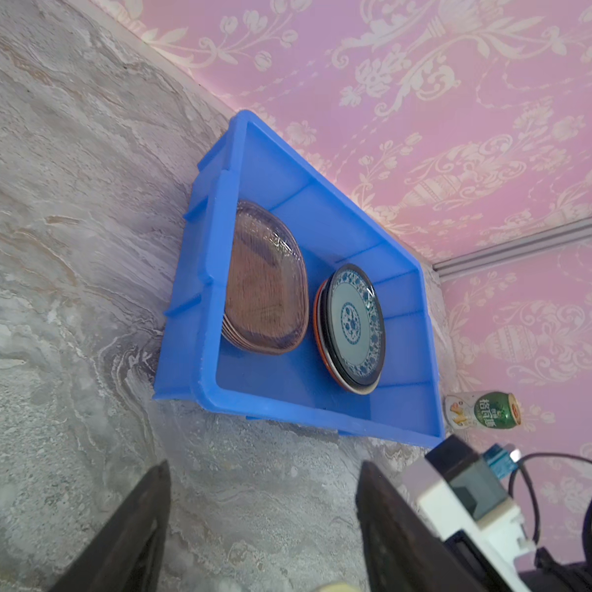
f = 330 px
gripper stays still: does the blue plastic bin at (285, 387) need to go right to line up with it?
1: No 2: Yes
1
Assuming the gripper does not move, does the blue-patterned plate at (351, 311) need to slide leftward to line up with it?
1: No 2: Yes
2
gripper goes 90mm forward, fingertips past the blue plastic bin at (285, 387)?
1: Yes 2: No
2
